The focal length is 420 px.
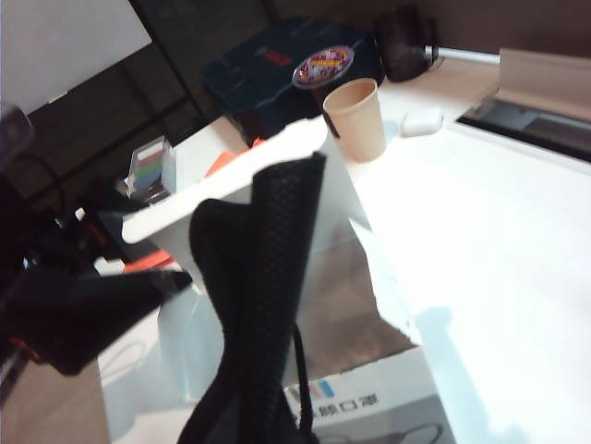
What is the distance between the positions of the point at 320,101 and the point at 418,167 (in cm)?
17.9

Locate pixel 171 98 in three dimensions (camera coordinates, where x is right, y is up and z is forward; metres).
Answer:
(-0.788, 0.742, 2.565)

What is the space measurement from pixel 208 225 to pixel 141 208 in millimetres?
188

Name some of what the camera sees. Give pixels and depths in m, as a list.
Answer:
- small folded black fabric mask (259,277): 0.070 m

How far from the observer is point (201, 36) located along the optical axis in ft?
8.421

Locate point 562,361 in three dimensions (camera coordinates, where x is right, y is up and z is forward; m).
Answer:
(0.198, -0.106, 0.318)

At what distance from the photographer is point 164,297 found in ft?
0.780

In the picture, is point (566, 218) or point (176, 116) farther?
point (176, 116)

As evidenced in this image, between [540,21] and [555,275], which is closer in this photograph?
[555,275]

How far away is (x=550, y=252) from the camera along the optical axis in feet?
1.271

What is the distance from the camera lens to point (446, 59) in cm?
73.1

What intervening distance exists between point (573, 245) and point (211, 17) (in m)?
2.627

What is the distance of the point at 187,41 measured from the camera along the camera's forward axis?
99.96 inches

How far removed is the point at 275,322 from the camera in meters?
0.070

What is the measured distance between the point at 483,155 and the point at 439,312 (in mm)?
232

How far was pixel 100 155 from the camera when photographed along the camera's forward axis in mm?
2481

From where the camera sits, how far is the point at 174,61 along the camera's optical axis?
253.8 centimetres

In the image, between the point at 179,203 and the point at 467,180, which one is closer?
the point at 179,203
